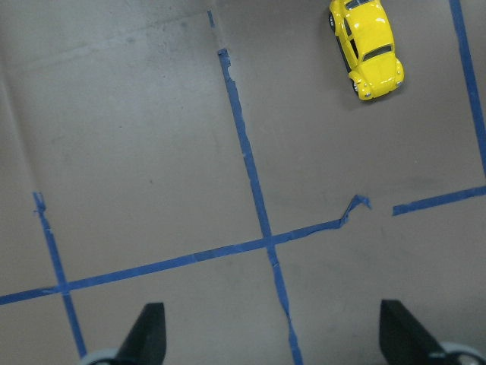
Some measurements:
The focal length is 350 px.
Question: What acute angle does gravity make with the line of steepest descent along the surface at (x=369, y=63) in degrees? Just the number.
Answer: 81

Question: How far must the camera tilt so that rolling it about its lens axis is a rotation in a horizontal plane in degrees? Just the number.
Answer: 7

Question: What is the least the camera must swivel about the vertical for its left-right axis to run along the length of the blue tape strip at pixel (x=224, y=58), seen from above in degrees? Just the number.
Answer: 76

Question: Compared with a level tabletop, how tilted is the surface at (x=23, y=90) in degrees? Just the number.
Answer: 0

